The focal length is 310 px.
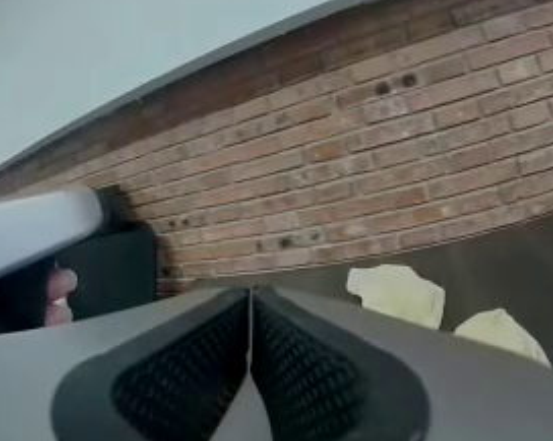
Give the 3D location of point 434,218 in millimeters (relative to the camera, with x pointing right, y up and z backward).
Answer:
(409, -8, -775)

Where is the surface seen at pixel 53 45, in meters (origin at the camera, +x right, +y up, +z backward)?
(-0.830, 0.603, -0.840)

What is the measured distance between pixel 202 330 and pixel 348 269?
0.787 meters

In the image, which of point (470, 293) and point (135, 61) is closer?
point (470, 293)

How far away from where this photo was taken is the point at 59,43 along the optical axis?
0.826 metres

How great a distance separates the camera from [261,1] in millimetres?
595

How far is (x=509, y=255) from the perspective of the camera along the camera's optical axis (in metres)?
0.618

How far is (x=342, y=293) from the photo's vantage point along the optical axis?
2.438ft

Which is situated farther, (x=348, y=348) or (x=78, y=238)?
(x=78, y=238)

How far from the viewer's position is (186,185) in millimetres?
981

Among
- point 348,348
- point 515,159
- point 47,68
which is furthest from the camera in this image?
point 47,68

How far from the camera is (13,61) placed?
37.14 inches

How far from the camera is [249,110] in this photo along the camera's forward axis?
0.829m

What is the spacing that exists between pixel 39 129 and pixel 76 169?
0.229 meters

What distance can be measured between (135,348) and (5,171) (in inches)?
78.53

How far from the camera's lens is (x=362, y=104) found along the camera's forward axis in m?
0.732

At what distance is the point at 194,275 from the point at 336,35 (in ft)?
2.942

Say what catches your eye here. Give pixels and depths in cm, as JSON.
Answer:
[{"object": "cloth", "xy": [395, 295], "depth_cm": 63.3}]
